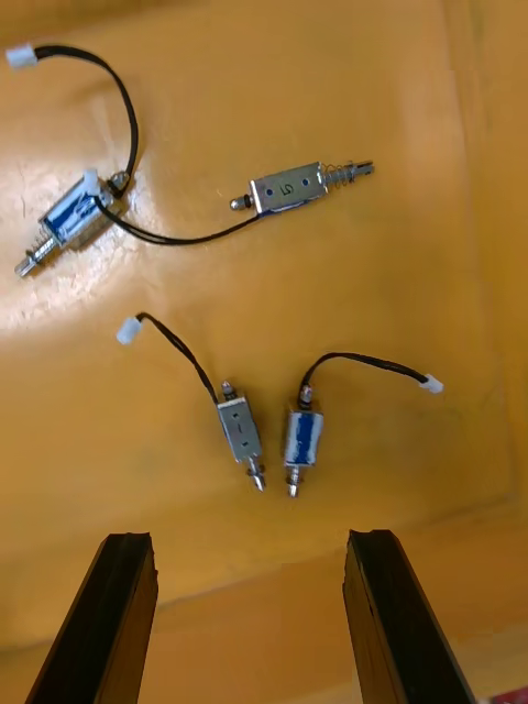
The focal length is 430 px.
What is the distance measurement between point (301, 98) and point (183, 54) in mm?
52

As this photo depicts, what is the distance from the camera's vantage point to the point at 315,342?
20.6 centimetres

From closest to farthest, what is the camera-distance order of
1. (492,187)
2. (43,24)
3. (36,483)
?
(43,24), (492,187), (36,483)

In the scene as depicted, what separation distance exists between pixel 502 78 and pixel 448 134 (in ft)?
0.091

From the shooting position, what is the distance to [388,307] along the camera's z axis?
0.674ft

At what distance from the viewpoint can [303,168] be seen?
6.87 inches

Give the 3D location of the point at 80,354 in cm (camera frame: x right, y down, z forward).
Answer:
(-7.9, 0.6, 19.9)

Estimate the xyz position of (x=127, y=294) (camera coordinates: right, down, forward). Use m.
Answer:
(-0.057, -0.021, 0.195)

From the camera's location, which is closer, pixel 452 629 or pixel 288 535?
pixel 452 629

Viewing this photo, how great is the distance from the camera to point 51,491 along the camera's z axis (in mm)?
212

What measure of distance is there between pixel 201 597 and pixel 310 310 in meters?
0.164

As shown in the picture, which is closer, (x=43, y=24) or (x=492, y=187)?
(x=43, y=24)

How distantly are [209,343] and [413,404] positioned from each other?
107mm

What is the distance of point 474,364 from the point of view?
21.5cm

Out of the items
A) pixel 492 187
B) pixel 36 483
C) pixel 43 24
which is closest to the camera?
pixel 43 24

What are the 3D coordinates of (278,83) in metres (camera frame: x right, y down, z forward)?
(0.011, -0.109, 0.181)

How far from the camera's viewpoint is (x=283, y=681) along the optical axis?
18.0 cm

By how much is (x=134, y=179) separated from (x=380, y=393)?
0.496 ft

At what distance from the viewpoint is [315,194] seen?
6.94 inches

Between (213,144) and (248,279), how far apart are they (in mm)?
59

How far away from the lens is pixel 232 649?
0.200m

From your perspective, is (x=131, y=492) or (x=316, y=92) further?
(x=131, y=492)

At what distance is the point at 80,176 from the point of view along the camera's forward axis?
182 mm
